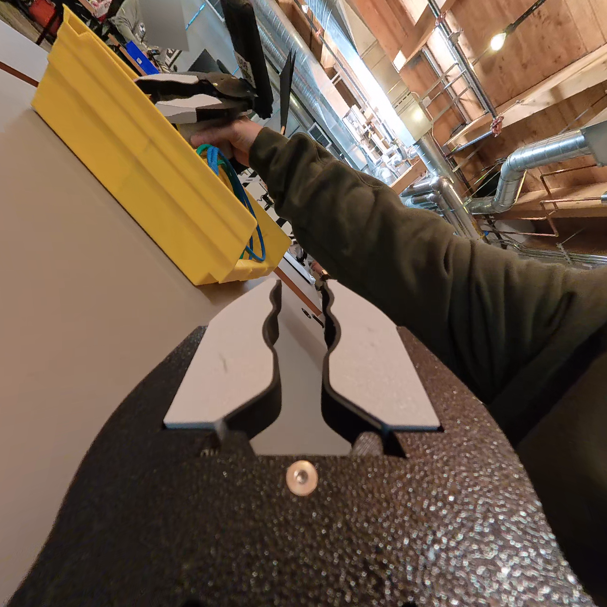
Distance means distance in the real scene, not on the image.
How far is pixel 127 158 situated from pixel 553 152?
293.0 centimetres

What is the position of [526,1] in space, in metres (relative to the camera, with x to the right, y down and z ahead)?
(1.846, -2.499, 2.105)

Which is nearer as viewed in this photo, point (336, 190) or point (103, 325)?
point (103, 325)

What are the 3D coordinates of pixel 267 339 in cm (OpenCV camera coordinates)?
(-1.2, 1.3, 8.9)

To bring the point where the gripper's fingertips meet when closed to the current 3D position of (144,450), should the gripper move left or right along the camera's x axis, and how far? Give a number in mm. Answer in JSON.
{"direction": "left", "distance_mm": 35}

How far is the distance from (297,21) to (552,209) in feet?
17.18

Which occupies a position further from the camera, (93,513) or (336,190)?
(336,190)

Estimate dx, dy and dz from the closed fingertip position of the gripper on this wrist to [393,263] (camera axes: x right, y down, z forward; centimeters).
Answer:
(12.4, -4.5, 20.6)

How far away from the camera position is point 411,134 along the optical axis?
3157mm

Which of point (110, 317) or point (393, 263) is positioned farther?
point (393, 263)

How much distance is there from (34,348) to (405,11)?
476.2cm

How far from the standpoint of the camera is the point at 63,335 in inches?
5.38

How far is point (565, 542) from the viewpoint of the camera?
0.23m

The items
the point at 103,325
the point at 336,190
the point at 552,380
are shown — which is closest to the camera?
the point at 103,325

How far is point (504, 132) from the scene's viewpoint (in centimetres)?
311.3

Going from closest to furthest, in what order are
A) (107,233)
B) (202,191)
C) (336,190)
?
(107,233), (202,191), (336,190)

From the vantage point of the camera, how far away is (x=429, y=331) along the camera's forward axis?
0.35m

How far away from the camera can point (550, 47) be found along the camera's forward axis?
2188 mm

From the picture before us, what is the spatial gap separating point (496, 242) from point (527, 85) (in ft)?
6.40

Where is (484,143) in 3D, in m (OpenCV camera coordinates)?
(2.400, -2.132, 3.383)

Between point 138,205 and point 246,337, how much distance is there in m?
0.28

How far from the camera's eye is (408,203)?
4497 mm

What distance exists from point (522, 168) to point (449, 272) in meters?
2.94

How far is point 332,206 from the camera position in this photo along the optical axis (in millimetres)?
367

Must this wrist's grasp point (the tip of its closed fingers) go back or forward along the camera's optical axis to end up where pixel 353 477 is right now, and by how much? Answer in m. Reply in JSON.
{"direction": "back", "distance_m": 0.094}

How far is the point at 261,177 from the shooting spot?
16.36 inches

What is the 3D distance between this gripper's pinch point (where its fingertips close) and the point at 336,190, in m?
0.28
